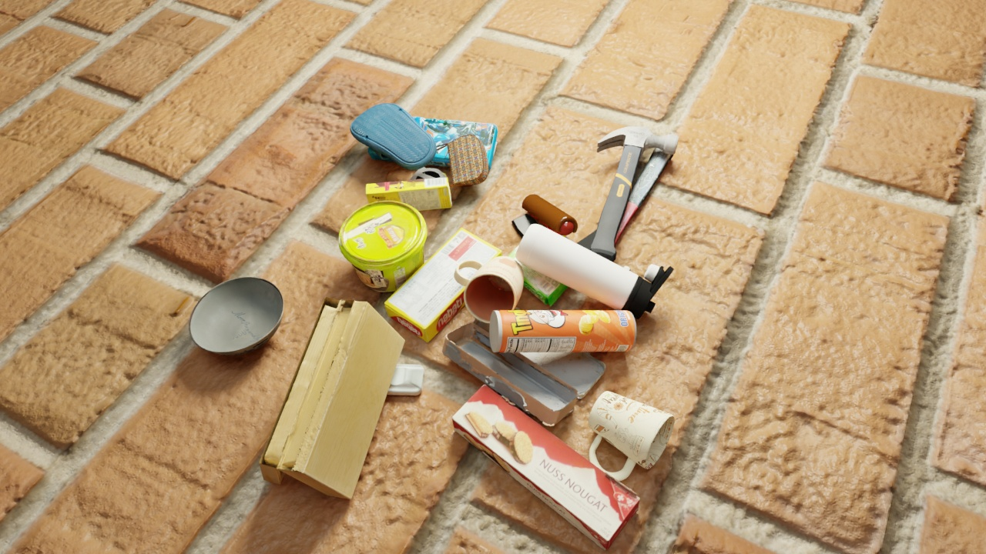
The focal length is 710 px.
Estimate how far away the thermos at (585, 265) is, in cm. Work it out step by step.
Edges: (517, 247), (655, 293)
Actual size parallel to the image plane ≈ 22.9 cm
Apparent size = √((655 − 517)² + (293 − 247)²) = 145 px
Distance = focal length × actual size ÷ apparent size = 710 × 22.9 ÷ 145 = 112.1 cm
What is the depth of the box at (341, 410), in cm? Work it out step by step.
Edges: (367, 302), (304, 483)
Actual size parallel to the image plane ≈ 27.0 cm
Apparent size = √((367 − 304)² + (483 − 302)²) = 192 px
Distance = focal length × actual size ÷ apparent size = 710 × 27.0 ÷ 192 = 99.8 cm
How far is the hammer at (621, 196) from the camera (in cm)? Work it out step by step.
Edges: (647, 128), (582, 244)
Actual size parallel to the image plane ≈ 23.1 cm
Apparent size = √((647 − 582)² + (244 − 128)²) = 133 px
Distance = focal length × actual size ÷ apparent size = 710 × 23.1 ÷ 133 = 123.3 cm
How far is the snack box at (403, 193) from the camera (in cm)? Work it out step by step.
Edges: (367, 199), (450, 192)
Actual size parallel to the image plane ≈ 15.2 cm
Apparent size = √((450 − 367)² + (199 − 192)²) = 83 px
Distance = focal length × actual size ÷ apparent size = 710 × 15.2 ÷ 83 = 130.0 cm
